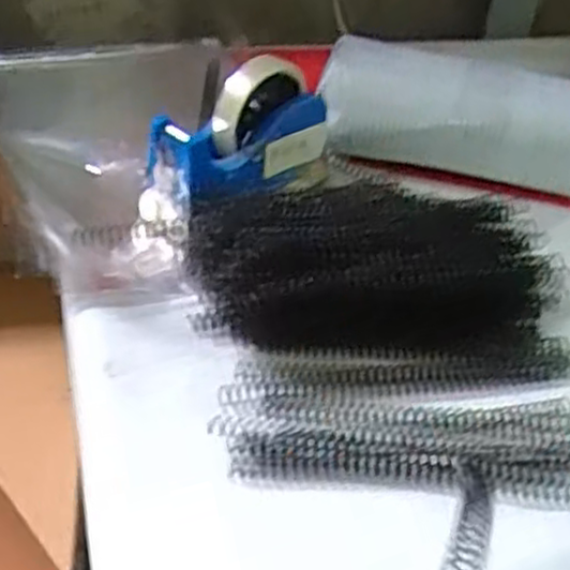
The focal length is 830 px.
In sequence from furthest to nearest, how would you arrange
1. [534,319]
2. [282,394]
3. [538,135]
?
[538,135] > [534,319] > [282,394]

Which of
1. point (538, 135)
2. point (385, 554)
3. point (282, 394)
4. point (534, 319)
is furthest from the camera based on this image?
point (538, 135)

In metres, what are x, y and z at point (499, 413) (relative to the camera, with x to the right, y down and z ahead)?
(0.136, 0.081, 0.525)

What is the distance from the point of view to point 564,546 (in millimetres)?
458

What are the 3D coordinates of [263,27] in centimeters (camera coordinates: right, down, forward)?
(-2.8, -32.6, 104.9)

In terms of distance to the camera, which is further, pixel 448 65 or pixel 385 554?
pixel 448 65

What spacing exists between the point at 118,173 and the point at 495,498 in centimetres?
41.7

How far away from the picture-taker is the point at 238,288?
0.511 metres

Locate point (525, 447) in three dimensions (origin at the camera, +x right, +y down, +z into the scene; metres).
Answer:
(0.146, 0.099, 0.505)

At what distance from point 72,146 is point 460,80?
0.333m

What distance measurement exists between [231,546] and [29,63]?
0.565 meters

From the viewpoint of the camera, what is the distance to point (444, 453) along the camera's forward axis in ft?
1.624

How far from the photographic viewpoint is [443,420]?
51.6 centimetres

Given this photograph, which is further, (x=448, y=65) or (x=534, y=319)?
(x=448, y=65)

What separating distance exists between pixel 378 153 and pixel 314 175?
0.066 m

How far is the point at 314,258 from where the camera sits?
0.518m

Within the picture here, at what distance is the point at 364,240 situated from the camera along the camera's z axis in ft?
1.774

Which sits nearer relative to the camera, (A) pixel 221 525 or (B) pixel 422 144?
(A) pixel 221 525

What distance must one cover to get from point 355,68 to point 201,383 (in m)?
0.324

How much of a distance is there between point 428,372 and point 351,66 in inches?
11.42

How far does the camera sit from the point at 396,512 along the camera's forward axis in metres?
0.472

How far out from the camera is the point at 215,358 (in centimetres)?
54.0

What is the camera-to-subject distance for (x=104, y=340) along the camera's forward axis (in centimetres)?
55.0
